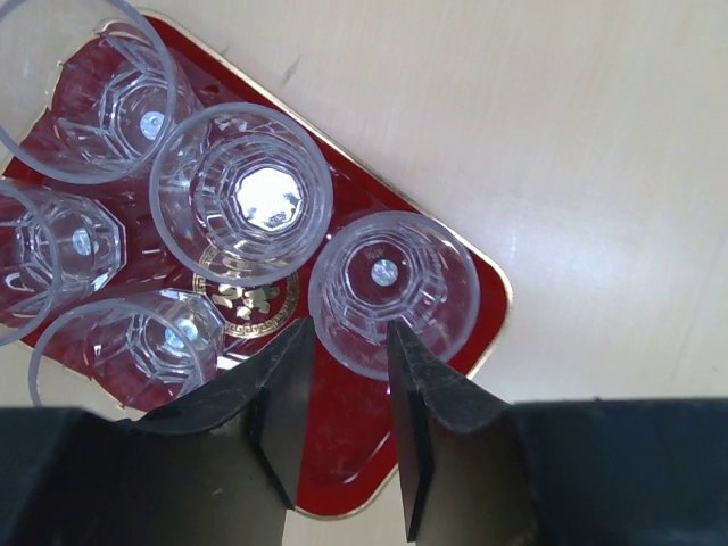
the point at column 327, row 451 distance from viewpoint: 248 mm.
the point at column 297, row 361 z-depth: 130 mm.
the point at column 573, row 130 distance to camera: 230 mm.
